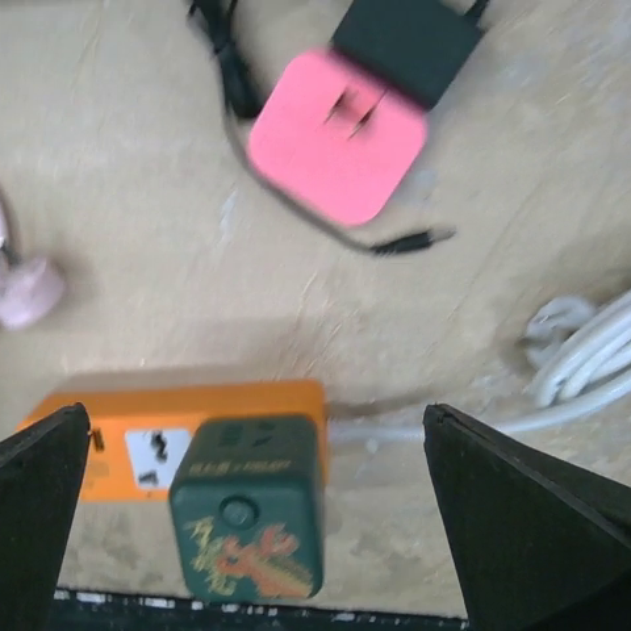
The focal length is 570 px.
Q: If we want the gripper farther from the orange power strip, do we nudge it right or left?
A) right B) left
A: A)
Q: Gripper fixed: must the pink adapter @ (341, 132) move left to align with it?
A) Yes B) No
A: A)
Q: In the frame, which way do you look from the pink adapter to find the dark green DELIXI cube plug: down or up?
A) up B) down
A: B)
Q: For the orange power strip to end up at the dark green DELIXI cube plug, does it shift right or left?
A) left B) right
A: B)
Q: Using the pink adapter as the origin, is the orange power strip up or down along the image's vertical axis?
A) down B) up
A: A)
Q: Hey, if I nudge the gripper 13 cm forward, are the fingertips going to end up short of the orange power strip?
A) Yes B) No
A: B)
